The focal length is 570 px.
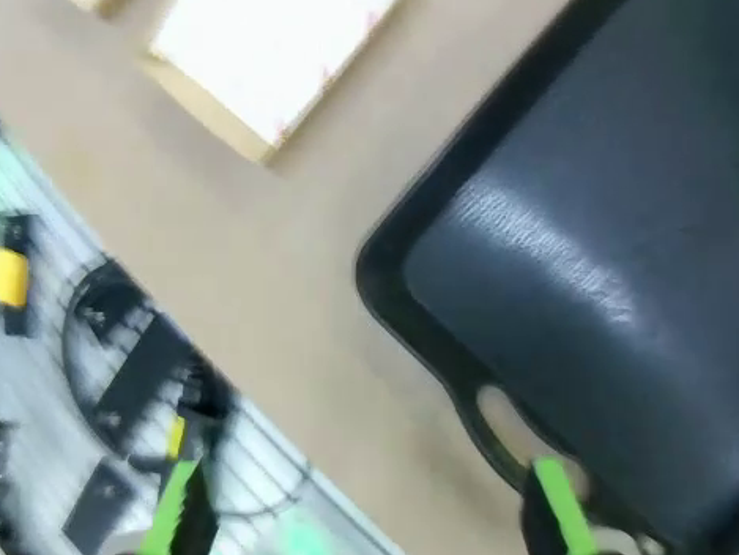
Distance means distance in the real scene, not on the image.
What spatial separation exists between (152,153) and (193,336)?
133 millimetres

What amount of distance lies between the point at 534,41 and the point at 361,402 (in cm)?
23.3

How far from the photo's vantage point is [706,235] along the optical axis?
0.924 feet

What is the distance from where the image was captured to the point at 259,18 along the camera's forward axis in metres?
0.350

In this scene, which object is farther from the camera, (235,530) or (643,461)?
(235,530)

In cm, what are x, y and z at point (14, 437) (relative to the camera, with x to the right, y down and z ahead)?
(-46.2, 20.2, 62.3)

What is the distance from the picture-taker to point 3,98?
0.421 m

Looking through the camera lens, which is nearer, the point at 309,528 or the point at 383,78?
the point at 383,78

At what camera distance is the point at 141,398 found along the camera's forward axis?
55.1 centimetres

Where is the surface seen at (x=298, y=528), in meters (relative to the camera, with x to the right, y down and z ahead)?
(-0.067, 0.239, 0.506)

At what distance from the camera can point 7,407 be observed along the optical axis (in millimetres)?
625

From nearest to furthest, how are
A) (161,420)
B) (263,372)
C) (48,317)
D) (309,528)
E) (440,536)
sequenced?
(440,536), (263,372), (309,528), (161,420), (48,317)

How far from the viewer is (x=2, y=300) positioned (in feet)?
1.908

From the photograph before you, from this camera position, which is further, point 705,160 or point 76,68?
point 76,68

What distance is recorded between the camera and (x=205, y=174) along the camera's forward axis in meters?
0.367

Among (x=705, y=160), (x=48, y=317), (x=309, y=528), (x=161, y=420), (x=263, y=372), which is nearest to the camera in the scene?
(x=705, y=160)

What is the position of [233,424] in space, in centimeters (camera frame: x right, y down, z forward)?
(-12.6, 13.6, 50.8)

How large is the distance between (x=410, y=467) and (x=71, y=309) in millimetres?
430

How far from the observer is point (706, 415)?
0.928 feet

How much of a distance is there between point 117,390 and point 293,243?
0.333m

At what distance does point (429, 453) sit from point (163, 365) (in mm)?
319

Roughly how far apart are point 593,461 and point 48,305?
590mm

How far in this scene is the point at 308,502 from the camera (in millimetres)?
503
